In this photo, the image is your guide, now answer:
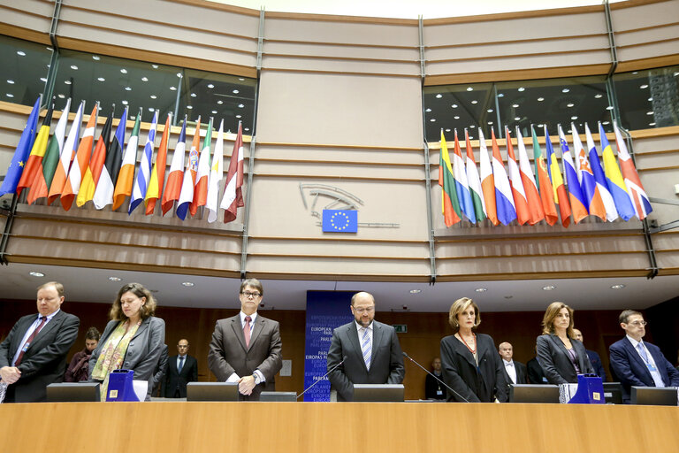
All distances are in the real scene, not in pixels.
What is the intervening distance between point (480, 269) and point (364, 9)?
202 inches

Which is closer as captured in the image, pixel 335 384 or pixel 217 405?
pixel 217 405

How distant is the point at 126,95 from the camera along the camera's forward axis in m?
7.02

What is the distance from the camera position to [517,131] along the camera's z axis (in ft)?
23.6

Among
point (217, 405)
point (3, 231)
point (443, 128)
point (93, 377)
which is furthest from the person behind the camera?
point (443, 128)

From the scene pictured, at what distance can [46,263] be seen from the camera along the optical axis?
6.05 metres

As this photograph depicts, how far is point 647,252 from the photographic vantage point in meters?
6.48

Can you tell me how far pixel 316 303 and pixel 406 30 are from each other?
4.67m

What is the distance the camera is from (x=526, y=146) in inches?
285

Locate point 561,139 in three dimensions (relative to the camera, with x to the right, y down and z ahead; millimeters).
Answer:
(3191, -1250, 6922)

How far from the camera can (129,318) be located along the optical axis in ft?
11.6

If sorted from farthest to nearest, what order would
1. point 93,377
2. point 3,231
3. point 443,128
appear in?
point 443,128 > point 3,231 > point 93,377

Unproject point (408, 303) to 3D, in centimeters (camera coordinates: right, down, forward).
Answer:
(118, 132, 830)

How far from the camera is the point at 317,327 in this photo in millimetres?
7430

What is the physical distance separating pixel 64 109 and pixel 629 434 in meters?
7.19

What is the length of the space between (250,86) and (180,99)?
1092 millimetres

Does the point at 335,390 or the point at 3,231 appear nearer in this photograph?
the point at 335,390

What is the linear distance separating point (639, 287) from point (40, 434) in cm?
772

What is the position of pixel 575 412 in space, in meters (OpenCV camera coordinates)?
(1.09, 0.86, 2.24)

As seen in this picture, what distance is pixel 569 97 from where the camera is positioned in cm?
754

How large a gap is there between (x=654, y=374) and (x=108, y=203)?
6333mm

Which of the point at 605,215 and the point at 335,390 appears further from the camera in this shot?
the point at 605,215

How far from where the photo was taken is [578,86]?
761 centimetres
